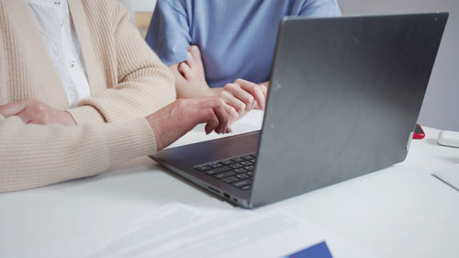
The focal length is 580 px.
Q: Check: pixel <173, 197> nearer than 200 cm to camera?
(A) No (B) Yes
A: B
